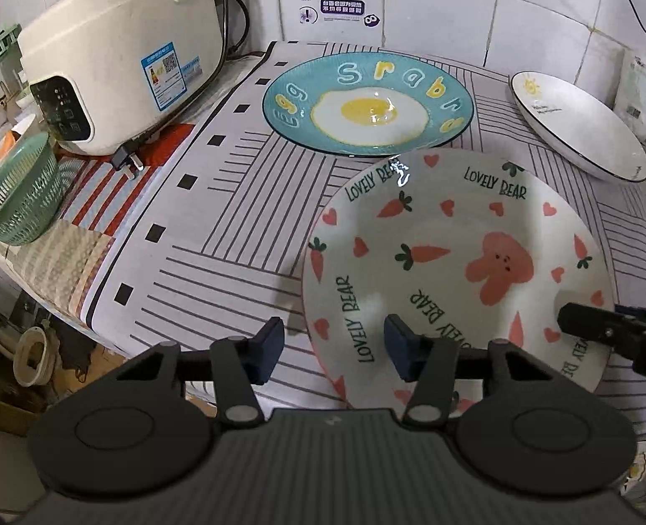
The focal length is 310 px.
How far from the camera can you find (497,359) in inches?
3.10

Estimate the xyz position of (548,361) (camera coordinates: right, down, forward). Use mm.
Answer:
(133, 61, 143)

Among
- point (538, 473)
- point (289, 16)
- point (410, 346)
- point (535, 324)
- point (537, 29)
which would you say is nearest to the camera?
point (538, 473)

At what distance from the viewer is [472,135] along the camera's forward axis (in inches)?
10.11

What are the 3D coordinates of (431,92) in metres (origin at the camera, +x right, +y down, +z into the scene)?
(0.113, -0.176, 0.277)

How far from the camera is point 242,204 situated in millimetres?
234

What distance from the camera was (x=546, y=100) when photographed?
0.916 feet

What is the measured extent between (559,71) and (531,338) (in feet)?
1.328

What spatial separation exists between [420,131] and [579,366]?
229 millimetres

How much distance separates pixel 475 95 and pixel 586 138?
155mm

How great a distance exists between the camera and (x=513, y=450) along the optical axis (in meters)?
0.042

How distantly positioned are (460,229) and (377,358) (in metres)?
0.105

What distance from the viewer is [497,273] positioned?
17.8 centimetres

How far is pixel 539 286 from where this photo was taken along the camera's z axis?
170 millimetres

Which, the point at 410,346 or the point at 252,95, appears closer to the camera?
the point at 410,346

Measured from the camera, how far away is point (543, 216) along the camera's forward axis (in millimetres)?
180

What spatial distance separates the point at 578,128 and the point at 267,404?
0.442m

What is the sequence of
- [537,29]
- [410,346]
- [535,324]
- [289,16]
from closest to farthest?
[410,346], [535,324], [537,29], [289,16]

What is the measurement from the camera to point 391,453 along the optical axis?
4.8cm

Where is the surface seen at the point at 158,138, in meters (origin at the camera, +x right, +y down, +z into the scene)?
(-0.191, -0.140, 0.303)

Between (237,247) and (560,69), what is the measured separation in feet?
1.581

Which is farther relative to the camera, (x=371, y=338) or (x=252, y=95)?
(x=252, y=95)

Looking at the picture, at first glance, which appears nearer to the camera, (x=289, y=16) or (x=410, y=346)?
(x=410, y=346)
